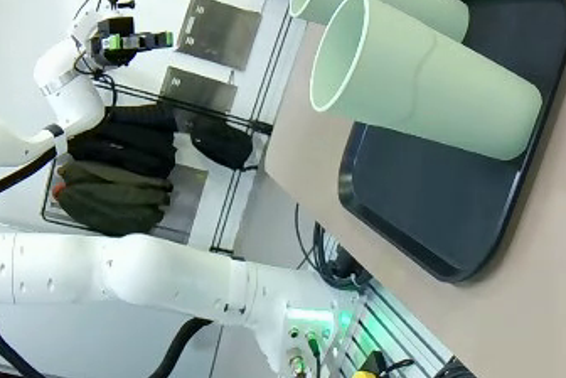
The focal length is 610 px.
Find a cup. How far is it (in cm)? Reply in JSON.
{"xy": [384, 70], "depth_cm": 37.1}
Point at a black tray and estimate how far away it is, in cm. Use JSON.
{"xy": [437, 199], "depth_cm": 55.0}
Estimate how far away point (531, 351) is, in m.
0.40
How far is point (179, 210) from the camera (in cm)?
443.0
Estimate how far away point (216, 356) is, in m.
4.55
